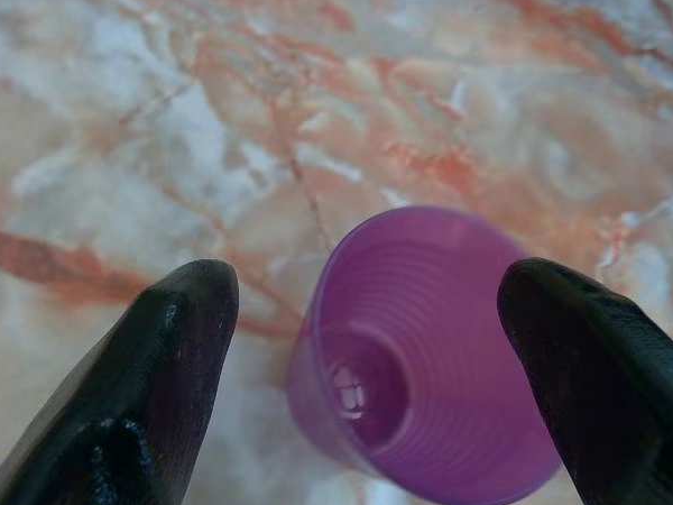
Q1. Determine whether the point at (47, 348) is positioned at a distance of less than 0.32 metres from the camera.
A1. Yes.

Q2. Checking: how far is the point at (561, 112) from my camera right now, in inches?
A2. 12.4

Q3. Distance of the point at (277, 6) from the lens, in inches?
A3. 10.8

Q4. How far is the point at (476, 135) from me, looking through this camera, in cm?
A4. 27.7

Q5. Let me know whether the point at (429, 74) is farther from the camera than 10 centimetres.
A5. Yes.

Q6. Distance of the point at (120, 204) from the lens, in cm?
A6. 19.0

